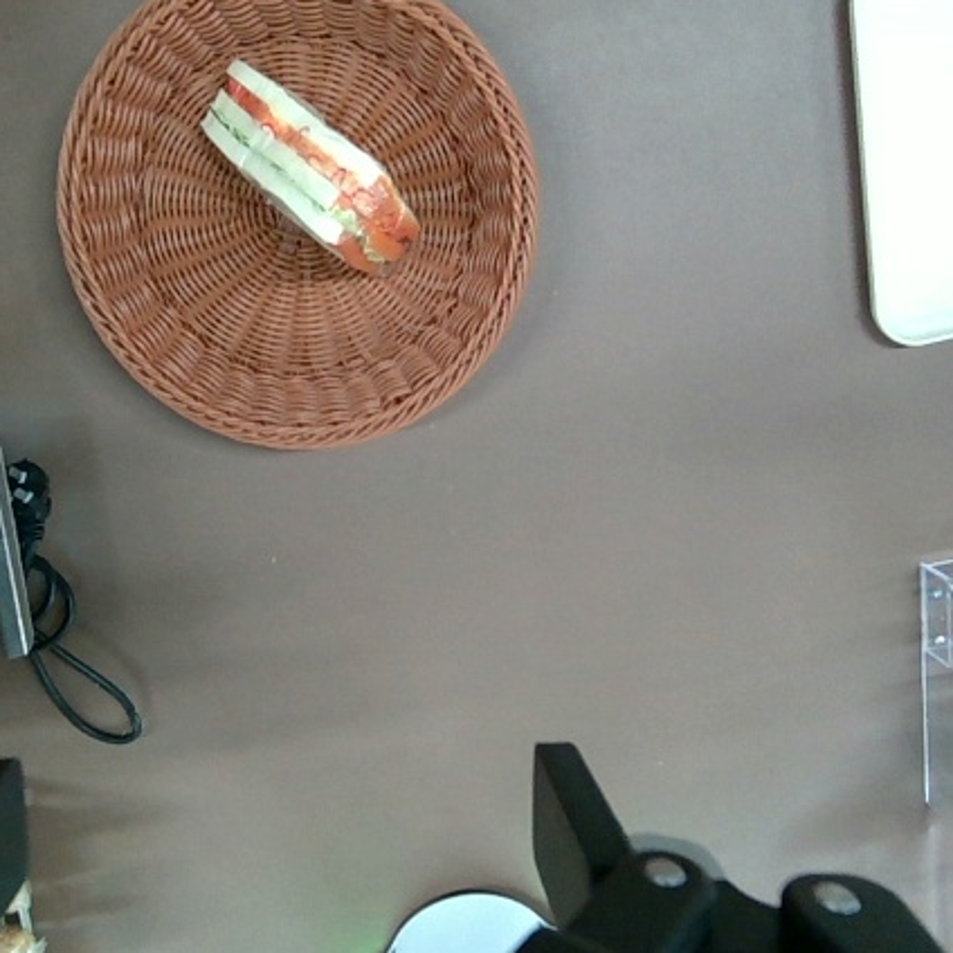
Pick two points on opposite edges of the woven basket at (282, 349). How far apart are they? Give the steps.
Physical span ≈ 28.8 cm
Opposite edges: (59, 200), (536, 200)
Apparent span = 536 - 59 = 477 px
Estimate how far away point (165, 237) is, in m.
0.570
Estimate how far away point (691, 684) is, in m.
0.691
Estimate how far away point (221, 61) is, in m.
0.545
